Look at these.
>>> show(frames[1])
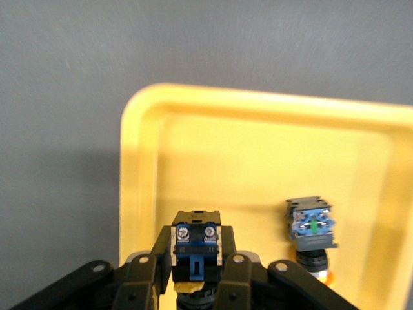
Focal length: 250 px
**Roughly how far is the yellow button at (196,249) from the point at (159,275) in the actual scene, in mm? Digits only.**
22

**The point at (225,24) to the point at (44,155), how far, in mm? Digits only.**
214

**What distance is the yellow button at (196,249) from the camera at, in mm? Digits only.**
129

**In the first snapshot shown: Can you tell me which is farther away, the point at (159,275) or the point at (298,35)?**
point at (298,35)

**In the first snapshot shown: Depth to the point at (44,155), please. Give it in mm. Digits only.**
246

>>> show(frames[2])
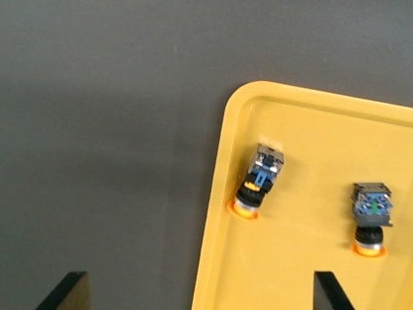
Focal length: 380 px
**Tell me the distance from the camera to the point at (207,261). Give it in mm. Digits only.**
446

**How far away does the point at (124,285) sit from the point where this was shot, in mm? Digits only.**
503

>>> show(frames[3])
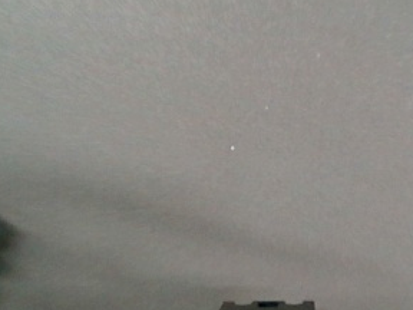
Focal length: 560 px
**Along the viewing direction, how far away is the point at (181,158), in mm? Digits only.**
216

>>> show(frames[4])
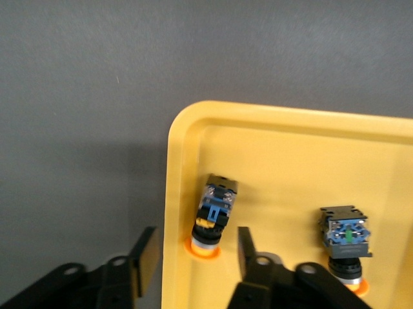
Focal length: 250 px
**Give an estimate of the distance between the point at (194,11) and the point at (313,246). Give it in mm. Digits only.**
261

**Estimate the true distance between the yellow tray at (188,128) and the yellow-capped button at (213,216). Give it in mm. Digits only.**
82

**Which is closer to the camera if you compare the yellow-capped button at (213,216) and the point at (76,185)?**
yellow-capped button at (213,216)

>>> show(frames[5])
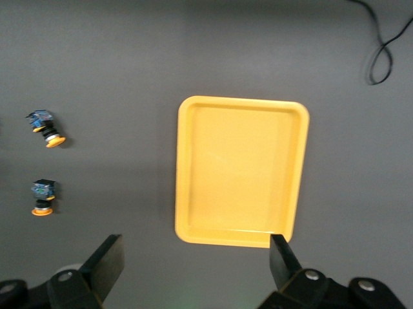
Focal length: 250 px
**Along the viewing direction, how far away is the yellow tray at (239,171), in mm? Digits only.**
563

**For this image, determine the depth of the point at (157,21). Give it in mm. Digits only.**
501

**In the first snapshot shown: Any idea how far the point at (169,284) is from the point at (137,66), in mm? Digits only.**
219

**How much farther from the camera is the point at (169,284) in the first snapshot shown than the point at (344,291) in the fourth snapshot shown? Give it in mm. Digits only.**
165

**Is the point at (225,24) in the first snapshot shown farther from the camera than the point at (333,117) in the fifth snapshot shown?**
no

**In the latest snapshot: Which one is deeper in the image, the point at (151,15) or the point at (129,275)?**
point at (129,275)

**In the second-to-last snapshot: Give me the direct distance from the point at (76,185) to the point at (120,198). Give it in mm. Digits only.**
52

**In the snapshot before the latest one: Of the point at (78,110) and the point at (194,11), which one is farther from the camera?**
point at (78,110)

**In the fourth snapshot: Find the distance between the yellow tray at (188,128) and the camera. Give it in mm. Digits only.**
220

